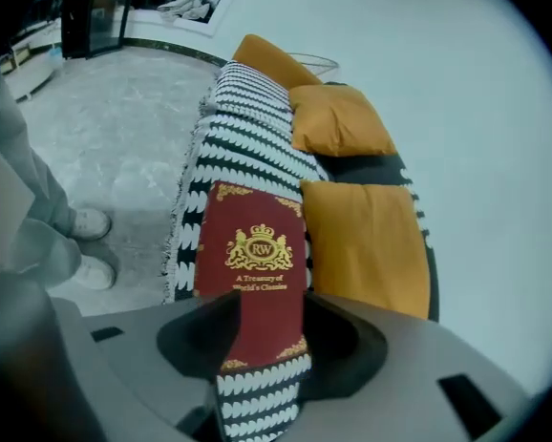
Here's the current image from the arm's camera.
Roughly how much farther back than the point at column 182, row 231 is the point at column 292, row 178? (Unit: millimetres)

191

Roughly how much farther back than the point at column 301, row 185 is the point at column 374, row 103? (Unit: millimetres)

151

Roughly how much farther back than the point at column 255, row 111 is the point at column 307, row 97? (Unit: millimetres)

90

At what distance from the camera does the point at column 259, row 95 appear? (Unit: millimetres)

461

